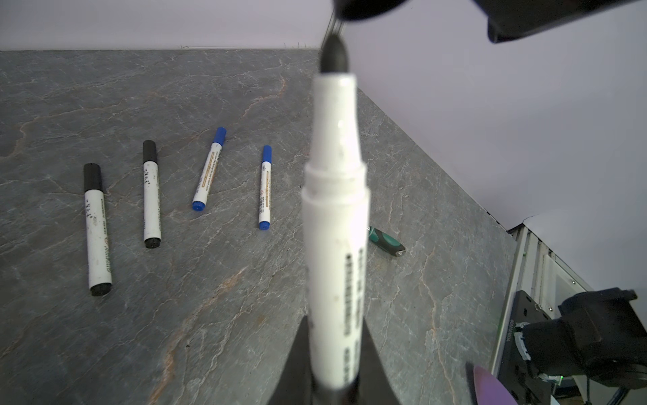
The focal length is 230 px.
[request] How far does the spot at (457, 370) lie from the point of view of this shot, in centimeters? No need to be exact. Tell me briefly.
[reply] Measured from the camera, the spot at (457, 370) is 29 cm away.
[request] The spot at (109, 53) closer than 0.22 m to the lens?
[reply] no
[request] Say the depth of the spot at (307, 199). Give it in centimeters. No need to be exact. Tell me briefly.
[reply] The depth of the spot at (307, 199) is 5 cm.
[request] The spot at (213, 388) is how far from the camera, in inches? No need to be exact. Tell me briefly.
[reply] Looking through the camera, the spot at (213, 388) is about 8 in away.
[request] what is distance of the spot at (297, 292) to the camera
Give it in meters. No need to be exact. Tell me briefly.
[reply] From where the picture was taken, the spot at (297, 292) is about 0.27 m away.
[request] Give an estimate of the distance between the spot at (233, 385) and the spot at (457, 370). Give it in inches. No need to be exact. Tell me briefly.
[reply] The real-world distance between the spot at (233, 385) and the spot at (457, 370) is approximately 11 in.
